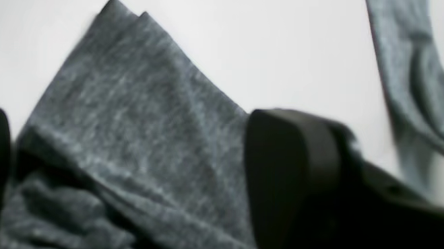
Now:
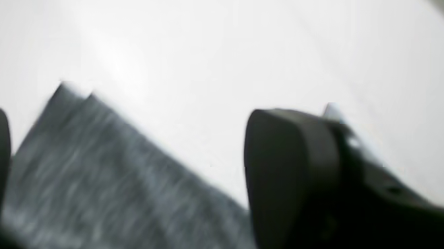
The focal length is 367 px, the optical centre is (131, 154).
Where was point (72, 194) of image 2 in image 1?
[119, 120]
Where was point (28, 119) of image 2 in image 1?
[73, 36]
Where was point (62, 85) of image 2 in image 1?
[111, 2]
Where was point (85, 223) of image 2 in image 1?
[132, 154]
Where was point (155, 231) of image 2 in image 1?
[204, 171]
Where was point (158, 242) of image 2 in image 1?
[207, 181]
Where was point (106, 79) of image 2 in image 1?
[156, 4]
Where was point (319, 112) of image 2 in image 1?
[368, 68]
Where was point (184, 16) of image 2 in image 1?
out of view
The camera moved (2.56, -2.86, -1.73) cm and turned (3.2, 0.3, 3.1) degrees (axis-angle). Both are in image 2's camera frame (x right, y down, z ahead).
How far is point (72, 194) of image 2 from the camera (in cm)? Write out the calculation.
In image 1: (119, 120)
Lens distortion: small
With the camera's turn undone = (119, 120) rotated by (-3.2, -0.3, -3.1) degrees = (116, 141)
Parallax in y = 141 - 194 = -53 px
Pixels from centre = 141 - 154 = -13 px
Depth = (focal length × move down - pixels from centre × move ahead) / parallax = (367 × (-2.86) - (-13) × (-1.73)) / (-53) = (-1049.62 - 22.49) / (-53) = -1072.11 / (-53) = 20.2 cm
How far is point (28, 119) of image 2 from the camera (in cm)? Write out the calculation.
In image 1: (73, 36)
Lens distortion: small
With the camera's turn undone = (73, 36) rotated by (-3.2, -0.3, -3.1) degrees = (66, 61)
Parallax in y = 61 - 119 = -58 px
Pixels from centre = 61 - 154 = -93 px
Depth = (focal length × move down - pixels from centre × move ahead) / parallax = (367 × (-2.86) - (-93) × (-1.73)) / (-58) = (-1049.62 - 160.89) / (-58) = -1210.51 / (-58) = 20.9 cm
